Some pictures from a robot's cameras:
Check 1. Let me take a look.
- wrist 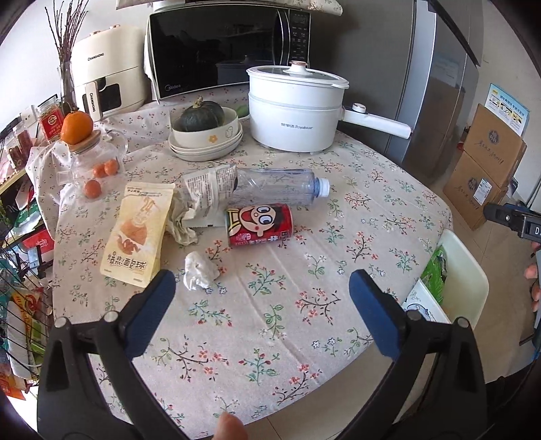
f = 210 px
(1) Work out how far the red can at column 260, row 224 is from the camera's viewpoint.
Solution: Around 260 mm
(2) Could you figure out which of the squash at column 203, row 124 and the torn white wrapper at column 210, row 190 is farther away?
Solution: The squash
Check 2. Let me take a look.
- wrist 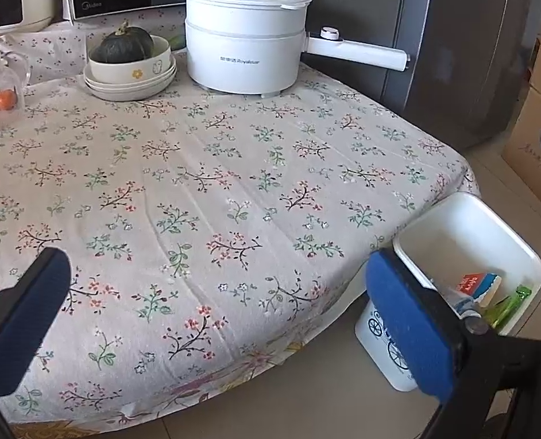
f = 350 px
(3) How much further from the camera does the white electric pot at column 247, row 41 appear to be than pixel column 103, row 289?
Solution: Around 203 mm
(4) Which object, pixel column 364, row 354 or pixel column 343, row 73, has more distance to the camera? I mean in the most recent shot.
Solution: Pixel column 343, row 73
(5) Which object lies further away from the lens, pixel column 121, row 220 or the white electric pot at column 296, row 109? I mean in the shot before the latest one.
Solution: The white electric pot at column 296, row 109
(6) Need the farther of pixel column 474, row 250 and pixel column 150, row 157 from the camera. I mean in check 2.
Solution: Pixel column 474, row 250
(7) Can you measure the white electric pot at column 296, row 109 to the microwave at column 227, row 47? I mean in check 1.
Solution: Around 275 mm
